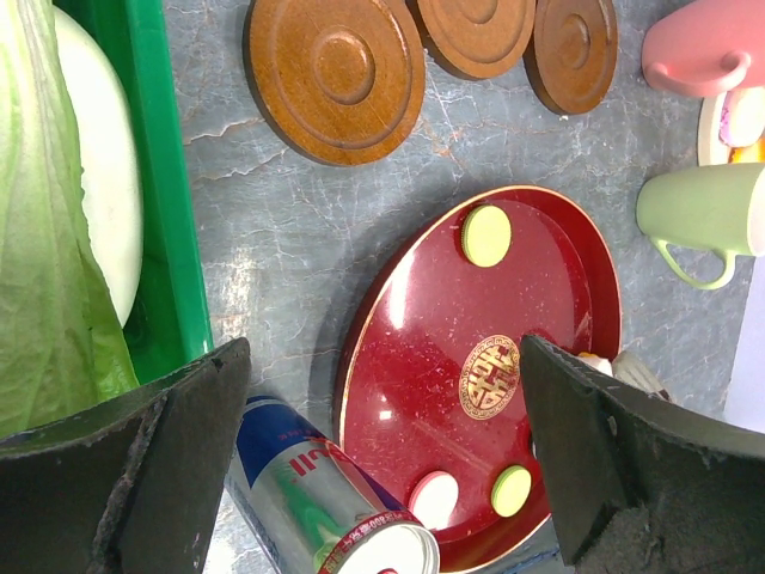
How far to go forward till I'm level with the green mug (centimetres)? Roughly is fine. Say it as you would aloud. Twenty-four centimetres
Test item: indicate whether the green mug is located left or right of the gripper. Right
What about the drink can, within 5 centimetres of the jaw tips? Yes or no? No
